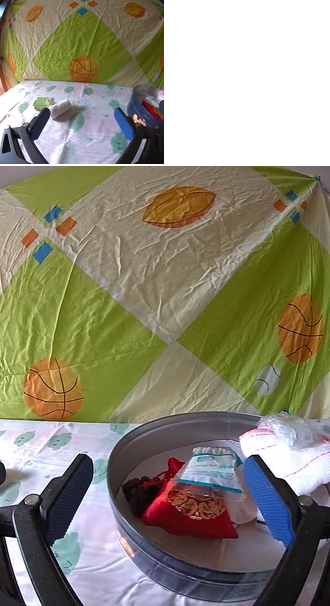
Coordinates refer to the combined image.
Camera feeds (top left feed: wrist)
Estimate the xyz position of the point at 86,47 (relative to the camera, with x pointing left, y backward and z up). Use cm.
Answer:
(-1.8, -31.7, 15.4)

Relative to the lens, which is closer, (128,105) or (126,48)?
(128,105)

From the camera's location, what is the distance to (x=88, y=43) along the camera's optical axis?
1.012 feet

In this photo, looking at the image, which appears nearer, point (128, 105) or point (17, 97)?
point (128, 105)

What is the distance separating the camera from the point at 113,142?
0.127m

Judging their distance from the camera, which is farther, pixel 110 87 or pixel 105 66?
pixel 110 87

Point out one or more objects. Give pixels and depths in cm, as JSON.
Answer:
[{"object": "round blue tin", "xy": [136, 111], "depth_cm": 16.0}, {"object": "green tissue pack", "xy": [42, 101], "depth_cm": 22.5}, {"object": "rolled white cloth", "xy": [60, 108], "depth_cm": 20.3}]

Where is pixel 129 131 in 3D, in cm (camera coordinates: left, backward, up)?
(-5.1, -5.7, -5.1)

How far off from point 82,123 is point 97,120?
44 mm

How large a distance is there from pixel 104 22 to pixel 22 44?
47.4cm

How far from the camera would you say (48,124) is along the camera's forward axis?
173 mm

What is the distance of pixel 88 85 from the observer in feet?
1.298

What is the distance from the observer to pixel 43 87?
0.377 metres

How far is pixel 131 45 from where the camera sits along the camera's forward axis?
28.1 cm

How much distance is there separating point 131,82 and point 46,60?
0.492m

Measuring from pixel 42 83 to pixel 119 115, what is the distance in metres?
0.444

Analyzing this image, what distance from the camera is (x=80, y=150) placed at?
113mm

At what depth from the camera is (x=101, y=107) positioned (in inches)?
9.82
